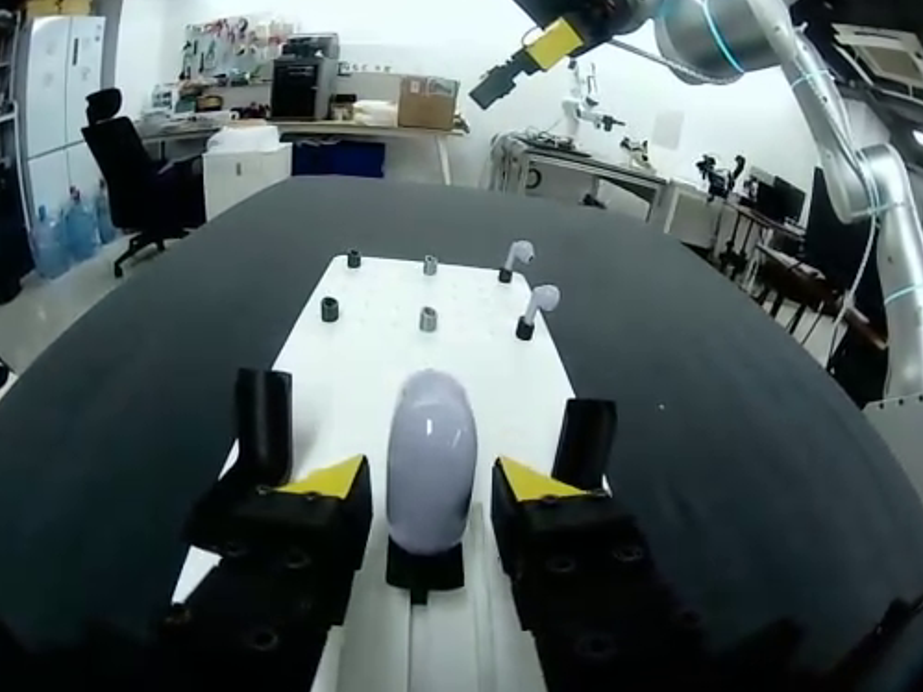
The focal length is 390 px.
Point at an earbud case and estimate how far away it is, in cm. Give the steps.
Location: (431, 448)
Opposite edges: (387, 461), (476, 461)
Size in the image = 476 - 387 = 89 px
Actual size ~ 2.2 cm
Distance = focal length * actual size / size in the image = 390 * 2.2 / 89 = 9.6 cm
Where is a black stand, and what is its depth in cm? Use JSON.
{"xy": [428, 563], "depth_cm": 9.1}
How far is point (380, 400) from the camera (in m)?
0.179
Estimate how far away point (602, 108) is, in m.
2.562
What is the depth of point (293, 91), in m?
2.186
